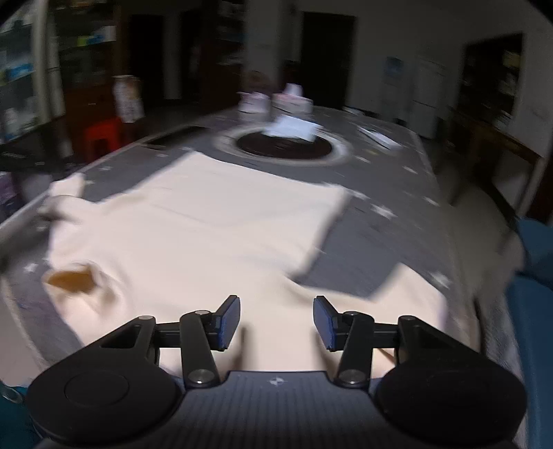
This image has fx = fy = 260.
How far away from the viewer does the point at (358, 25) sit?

It's roughly 325.9 centimetres from the lens.

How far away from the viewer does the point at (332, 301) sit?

It's roughly 21.3 centimetres from the lens.

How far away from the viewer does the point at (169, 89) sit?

It's roughly 403.9 centimetres from the lens.

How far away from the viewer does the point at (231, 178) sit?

It's roughly 38.3 centimetres from the lens.

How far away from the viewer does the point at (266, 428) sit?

It's roughly 3.9 centimetres from the lens.

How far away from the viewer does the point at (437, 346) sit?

It's roughly 6.6 centimetres from the lens.

